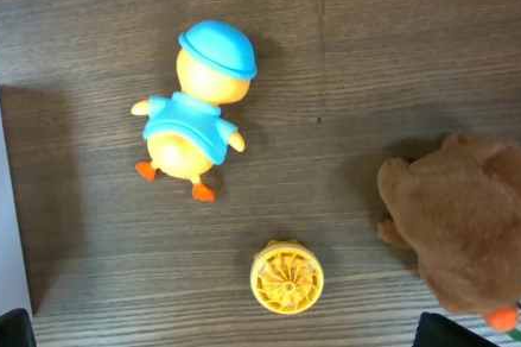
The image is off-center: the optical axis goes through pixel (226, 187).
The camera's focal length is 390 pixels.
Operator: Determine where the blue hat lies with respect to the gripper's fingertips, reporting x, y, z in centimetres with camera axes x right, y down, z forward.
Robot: (-0.7, -12.4, 14.0)
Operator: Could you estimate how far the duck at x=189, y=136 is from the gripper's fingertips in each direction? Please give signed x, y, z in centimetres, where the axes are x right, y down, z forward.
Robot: (-2.3, -6.7, 14.5)
